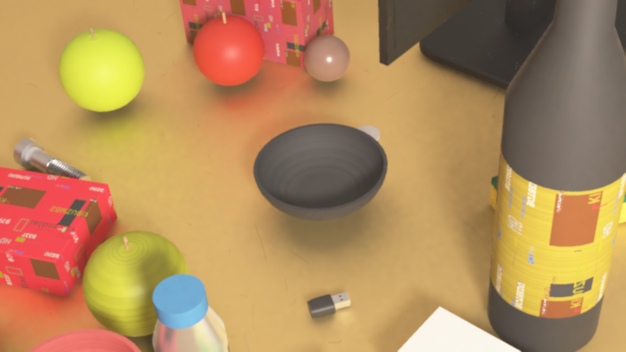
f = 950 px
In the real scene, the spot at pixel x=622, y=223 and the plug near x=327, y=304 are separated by 23.9 cm, point to point.
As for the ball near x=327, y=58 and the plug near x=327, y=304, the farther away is the ball.
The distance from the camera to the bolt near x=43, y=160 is 79.9 cm.
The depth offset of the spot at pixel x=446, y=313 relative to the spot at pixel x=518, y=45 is -27.4 cm.
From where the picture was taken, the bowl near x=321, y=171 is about 78.9 cm away.
